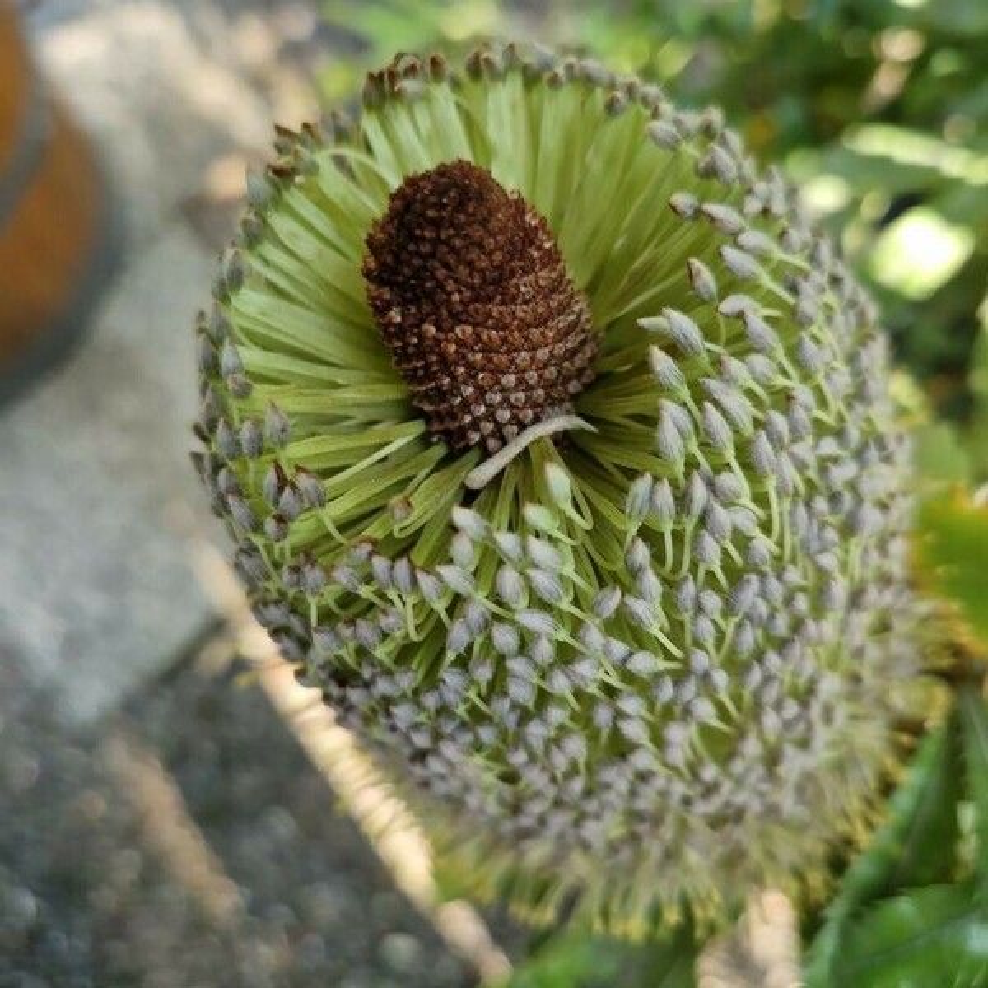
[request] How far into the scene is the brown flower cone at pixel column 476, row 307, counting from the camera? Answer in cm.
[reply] About 19.4 cm.
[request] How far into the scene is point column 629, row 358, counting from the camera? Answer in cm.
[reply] About 20.6 cm.
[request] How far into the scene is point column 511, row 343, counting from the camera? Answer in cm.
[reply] About 19.7 cm.
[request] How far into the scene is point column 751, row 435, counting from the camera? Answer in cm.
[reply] About 19.7 cm.
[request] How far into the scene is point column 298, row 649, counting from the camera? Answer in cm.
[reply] About 21.4 cm.
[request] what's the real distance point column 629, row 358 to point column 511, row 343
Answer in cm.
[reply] About 1.6 cm.
